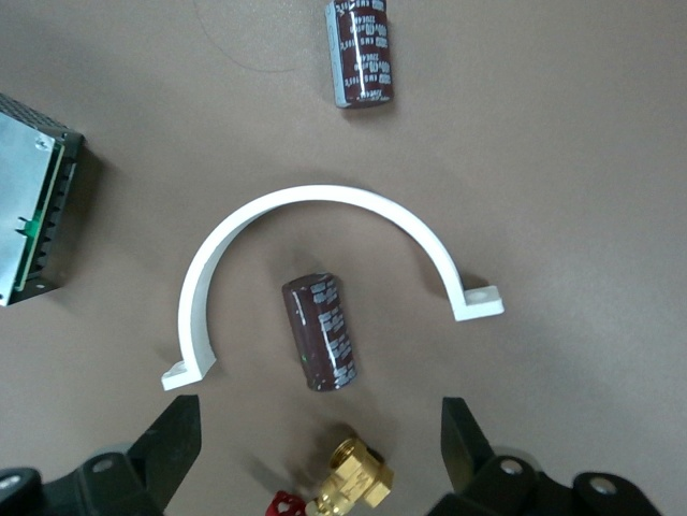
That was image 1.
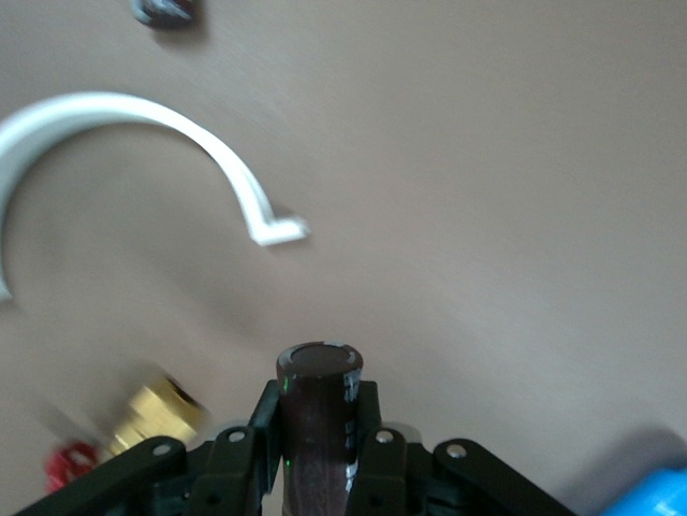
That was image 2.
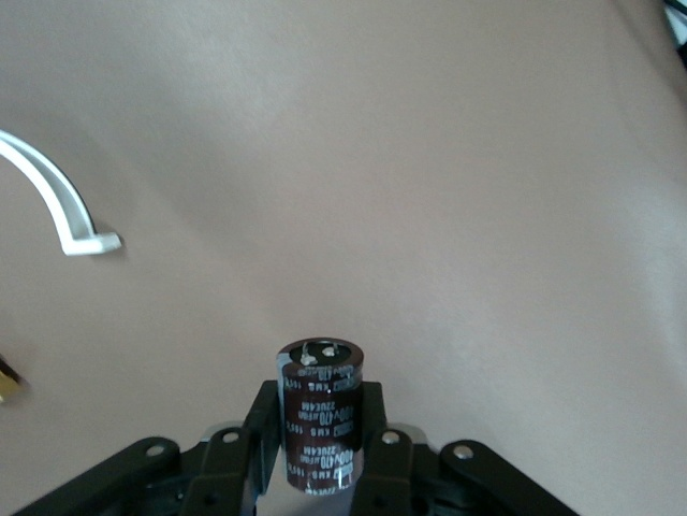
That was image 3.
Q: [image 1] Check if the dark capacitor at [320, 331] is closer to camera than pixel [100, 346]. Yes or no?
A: Yes.
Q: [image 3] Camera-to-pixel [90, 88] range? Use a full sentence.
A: The estimated depth of pixel [90, 88] from the camera is 27.0 centimeters.
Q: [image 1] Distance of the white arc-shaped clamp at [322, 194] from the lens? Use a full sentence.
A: Relative to the camera, the white arc-shaped clamp at [322, 194] sits at a depth of 21.3 centimeters.
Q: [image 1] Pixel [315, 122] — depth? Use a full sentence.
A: From the lens, pixel [315, 122] is about 22.7 centimeters away.
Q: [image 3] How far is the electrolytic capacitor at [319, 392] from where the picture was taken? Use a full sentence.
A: The electrolytic capacitor at [319, 392] lies at roughly 12.8 centimeters from the camera.
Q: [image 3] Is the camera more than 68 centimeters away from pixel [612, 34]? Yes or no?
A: No.
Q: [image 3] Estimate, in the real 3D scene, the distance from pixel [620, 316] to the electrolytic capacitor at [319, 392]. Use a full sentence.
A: Measured in 3D, the distance from pixel [620, 316] to the electrolytic capacitor at [319, 392] is 31.7 centimeters.
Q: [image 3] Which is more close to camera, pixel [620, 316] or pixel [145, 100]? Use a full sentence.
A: Of pixel [620, 316] and pixel [145, 100], the camera is closer to pixel [145, 100].
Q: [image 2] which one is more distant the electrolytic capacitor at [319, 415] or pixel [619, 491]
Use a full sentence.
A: Given the electrolytic capacitor at [319, 415] and pixel [619, 491], the farther one from the lens is pixel [619, 491].
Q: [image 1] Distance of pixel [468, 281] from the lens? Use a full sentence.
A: Judging by eye, pixel [468, 281] is 23.8 centimeters from the camera.
